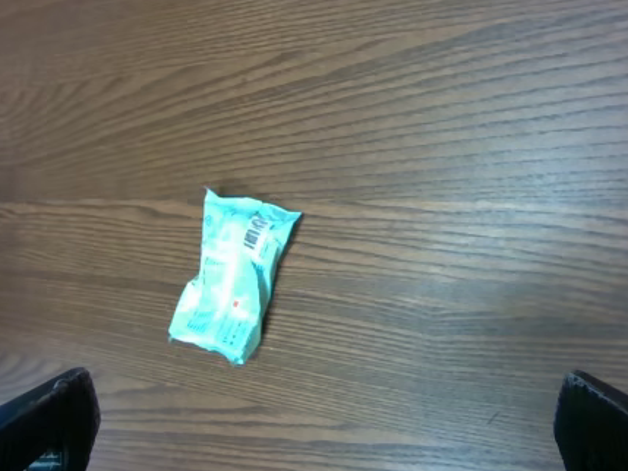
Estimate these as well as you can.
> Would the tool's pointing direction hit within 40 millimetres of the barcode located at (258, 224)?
no
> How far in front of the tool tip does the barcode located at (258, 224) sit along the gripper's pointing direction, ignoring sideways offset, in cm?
25.8
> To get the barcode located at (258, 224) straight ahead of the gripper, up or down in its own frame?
down
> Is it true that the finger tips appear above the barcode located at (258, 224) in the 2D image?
no
